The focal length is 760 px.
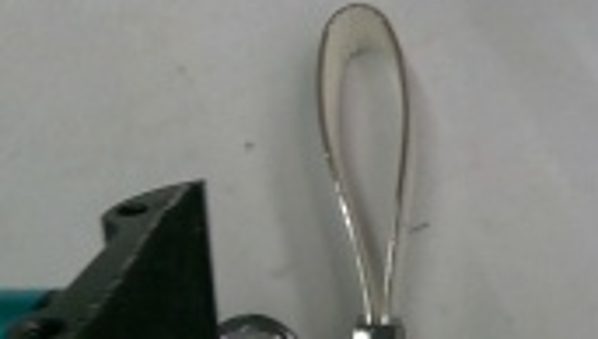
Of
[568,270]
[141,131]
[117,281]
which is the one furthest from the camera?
[141,131]

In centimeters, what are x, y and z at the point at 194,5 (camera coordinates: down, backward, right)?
(-4.1, -19.7, -2.5)

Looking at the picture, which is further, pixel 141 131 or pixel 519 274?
pixel 141 131

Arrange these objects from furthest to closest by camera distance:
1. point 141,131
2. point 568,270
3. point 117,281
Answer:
point 141,131 > point 568,270 > point 117,281

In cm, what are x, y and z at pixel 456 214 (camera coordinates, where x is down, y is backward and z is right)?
(1.0, -16.9, 3.6)

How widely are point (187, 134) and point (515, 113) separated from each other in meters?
0.078

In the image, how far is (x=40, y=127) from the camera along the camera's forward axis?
0.186 m

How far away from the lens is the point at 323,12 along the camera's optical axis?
19.4 centimetres

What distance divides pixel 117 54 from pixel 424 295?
0.312ft

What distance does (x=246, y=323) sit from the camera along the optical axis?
16.0 cm

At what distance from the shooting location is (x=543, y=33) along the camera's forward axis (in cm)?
18.8

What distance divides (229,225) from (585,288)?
3.15 inches

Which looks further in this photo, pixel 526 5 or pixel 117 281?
pixel 526 5

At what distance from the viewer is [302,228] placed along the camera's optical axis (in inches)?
6.69

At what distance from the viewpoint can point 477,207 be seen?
169 mm

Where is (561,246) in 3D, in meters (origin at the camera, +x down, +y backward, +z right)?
(0.017, -0.164, 0.059)

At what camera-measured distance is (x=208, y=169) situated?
178 mm

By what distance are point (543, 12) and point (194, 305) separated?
0.134 m

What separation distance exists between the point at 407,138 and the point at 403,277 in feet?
0.108

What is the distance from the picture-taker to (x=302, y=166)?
177mm

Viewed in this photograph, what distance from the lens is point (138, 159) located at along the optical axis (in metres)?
0.181
